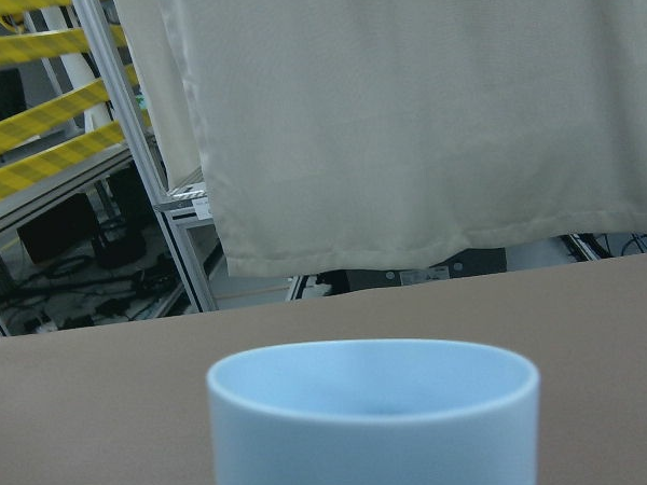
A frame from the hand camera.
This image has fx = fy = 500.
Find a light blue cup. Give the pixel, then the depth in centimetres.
<375, 419>, 14 cm
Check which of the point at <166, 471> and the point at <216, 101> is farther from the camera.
the point at <216, 101>
